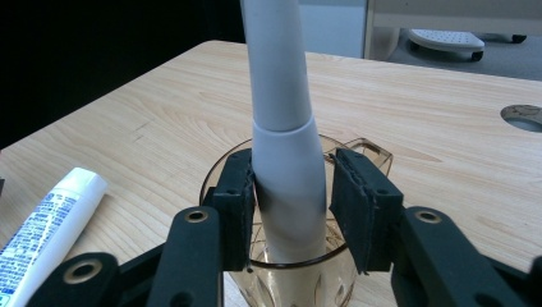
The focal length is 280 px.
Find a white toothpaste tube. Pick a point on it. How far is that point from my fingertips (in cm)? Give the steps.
Where the fingertips would meet: at (292, 169), depth: about 11.2 cm
White toothpaste tube: at (35, 252), depth: about 20.4 cm
Forward = object depth - fingertip depth = 20.4 - 11.2 = 9.2 cm
Right of the fingertips: about -18.3 cm
Down from the fingertips: about 6.7 cm
Distance = sqrt(forward^2 + right^2 + down^2) = sqrt(9.2^2 + (-18.3)^2 + 6.7^2) = 21.6 cm
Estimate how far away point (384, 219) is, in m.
0.072
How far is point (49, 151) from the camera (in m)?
0.356
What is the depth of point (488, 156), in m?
0.250
